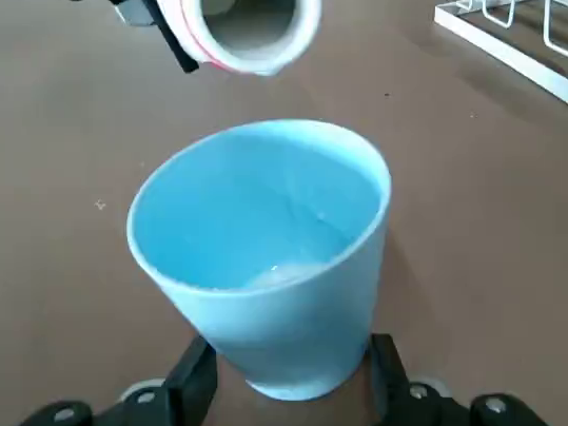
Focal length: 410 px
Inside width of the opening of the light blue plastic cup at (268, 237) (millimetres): 69
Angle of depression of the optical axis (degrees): 41
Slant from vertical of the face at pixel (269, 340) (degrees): 8
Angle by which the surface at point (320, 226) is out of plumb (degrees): 3
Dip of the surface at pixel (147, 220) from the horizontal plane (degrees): 83
